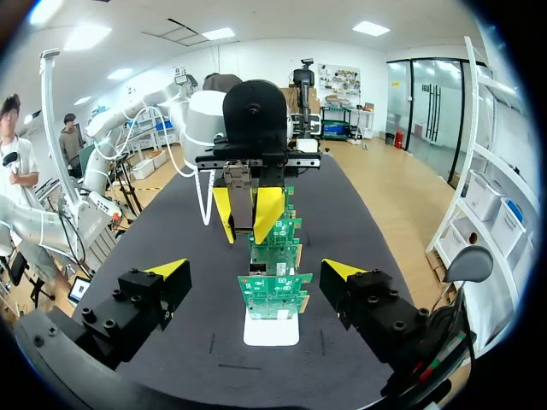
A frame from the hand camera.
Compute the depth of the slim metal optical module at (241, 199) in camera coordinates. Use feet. Roughly 0.4ft
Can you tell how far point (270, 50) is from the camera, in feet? Roughly 9.5ft
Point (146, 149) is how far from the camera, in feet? Roughly 13.8ft
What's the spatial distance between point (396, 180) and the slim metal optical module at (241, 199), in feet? Roughly 8.6ft
